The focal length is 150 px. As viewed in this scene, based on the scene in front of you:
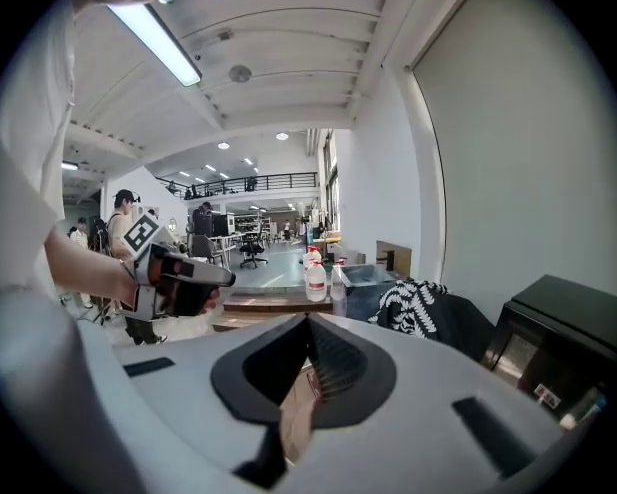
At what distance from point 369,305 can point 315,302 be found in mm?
1086

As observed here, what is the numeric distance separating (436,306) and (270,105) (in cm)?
272.8

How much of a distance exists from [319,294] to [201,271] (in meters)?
1.924

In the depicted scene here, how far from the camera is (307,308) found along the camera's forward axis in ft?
6.320

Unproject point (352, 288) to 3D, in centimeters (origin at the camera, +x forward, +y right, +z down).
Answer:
(96.3, 29.0, 27.6)

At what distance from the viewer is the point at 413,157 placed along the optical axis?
0.864 meters

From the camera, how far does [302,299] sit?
2062mm

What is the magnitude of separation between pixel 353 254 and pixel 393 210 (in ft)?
3.556

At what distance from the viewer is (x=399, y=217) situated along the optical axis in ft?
3.805

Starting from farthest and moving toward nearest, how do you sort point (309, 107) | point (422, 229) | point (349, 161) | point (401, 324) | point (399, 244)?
point (349, 161) → point (309, 107) → point (399, 244) → point (422, 229) → point (401, 324)

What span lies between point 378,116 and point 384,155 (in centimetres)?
45.6

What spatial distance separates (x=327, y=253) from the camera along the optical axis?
11.190 ft

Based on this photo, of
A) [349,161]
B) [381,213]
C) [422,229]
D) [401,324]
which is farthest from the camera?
[349,161]

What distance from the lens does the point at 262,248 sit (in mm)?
3571

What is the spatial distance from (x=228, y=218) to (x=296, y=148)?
13.638 feet

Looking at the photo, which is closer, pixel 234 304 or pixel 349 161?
pixel 234 304

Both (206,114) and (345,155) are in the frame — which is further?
(345,155)

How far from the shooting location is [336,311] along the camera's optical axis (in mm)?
1344

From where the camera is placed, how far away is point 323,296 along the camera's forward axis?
2025mm

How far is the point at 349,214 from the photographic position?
103.78 inches

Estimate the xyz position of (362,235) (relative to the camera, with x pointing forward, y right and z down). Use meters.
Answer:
(2.066, 0.766, -0.160)

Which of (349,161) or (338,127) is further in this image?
(349,161)

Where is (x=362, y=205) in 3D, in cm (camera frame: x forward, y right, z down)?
(197.5, 74.9, -57.1)
